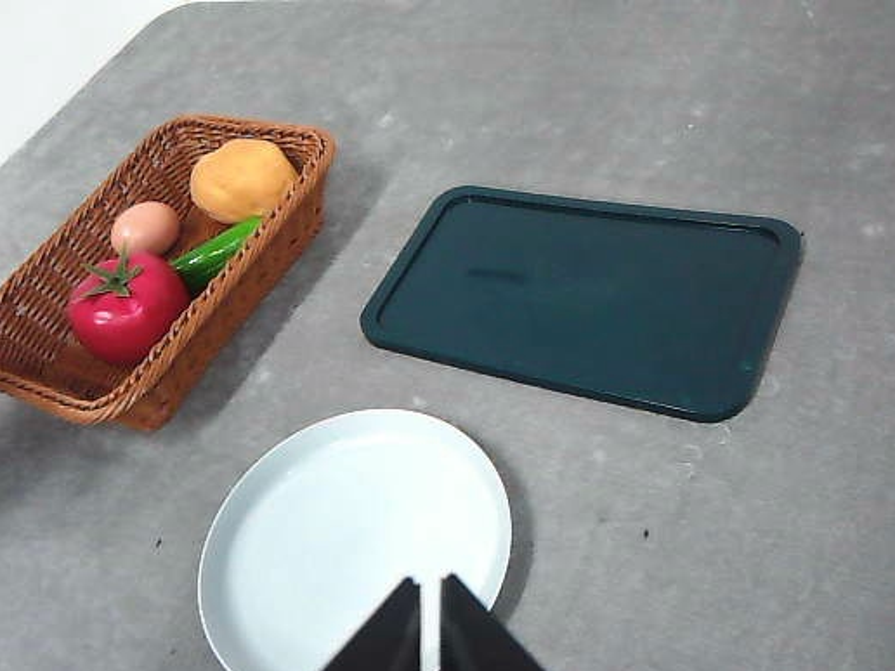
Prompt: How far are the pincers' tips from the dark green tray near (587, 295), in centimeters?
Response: 42.9 cm

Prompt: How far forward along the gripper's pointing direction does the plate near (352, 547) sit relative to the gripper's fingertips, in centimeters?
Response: 29.4 cm

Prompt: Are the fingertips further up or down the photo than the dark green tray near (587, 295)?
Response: down

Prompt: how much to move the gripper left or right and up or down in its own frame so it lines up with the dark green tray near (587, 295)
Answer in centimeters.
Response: right by 10.7 cm, then down by 4.4 cm

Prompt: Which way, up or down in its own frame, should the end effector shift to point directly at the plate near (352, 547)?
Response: down

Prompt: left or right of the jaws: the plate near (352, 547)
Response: left

